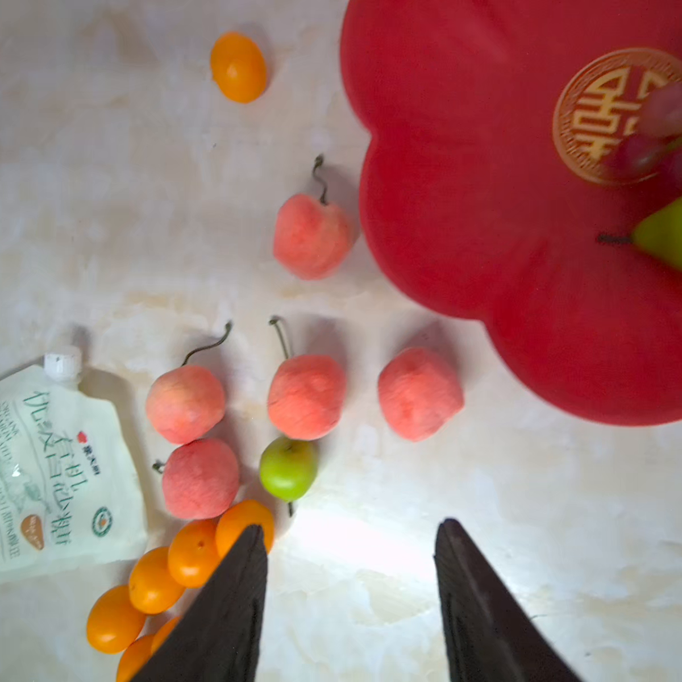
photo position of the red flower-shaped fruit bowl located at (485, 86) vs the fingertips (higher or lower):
higher
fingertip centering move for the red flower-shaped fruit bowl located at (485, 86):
0.072 meters to the right / 0.101 meters up
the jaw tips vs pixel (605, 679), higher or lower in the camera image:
higher
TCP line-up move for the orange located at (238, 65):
0.059 meters to the left / 0.112 meters up
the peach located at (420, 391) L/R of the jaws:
right
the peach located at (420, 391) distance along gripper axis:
0.078 meters
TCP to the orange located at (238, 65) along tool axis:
0.188 meters
